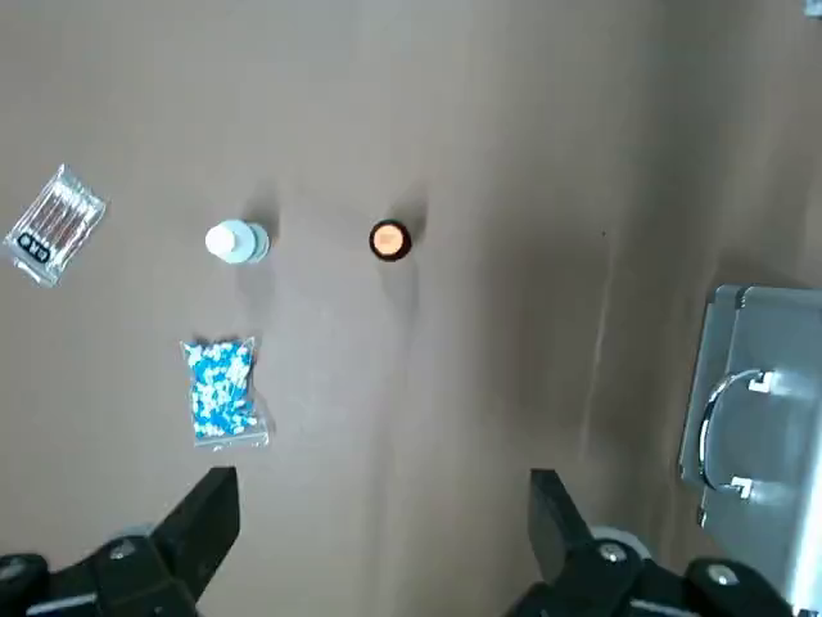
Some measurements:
lid position in the image ... [759, 424]
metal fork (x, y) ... not visible
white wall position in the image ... not visible
